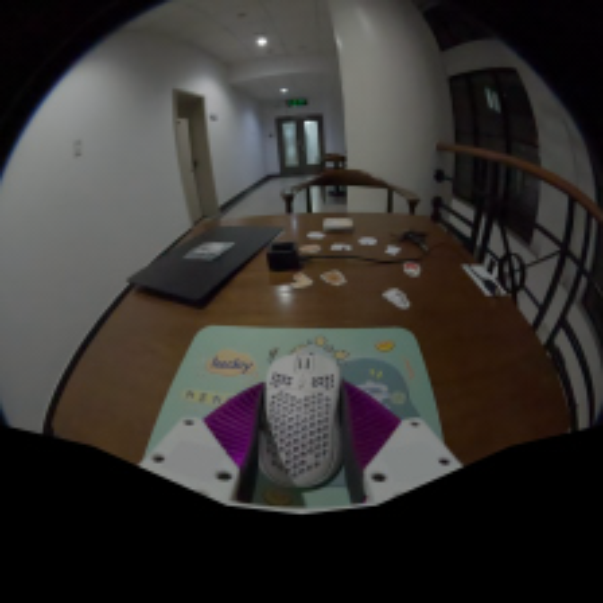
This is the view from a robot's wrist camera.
I'd like the distance from the camera to point 332,345. Give it in millimeters. Number only.
Answer:
248
Which one's further back, point 397,259 or point 281,450?
Answer:
point 397,259
What is the direct line distance between point 130,205 and point 397,259, in millimeters? Number only.
Answer:
2154
Now find how far point 332,345 is from point 125,308. Give it in millimeters. Number only.
Answer:
360
what depth is point 157,146 at
Give it in millimeters. Number only.
Answer:
1658
At what distance from the camera does point 127,168 appear, in millimeters? Number only.
Answer:
1338
